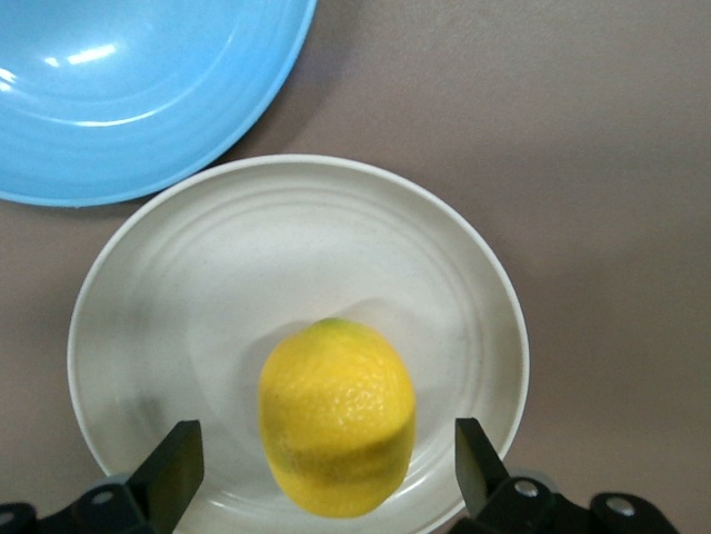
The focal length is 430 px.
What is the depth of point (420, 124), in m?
0.17
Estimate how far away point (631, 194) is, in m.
0.18
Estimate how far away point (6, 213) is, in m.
0.18
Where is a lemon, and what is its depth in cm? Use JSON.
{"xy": [337, 394], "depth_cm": 16.4}
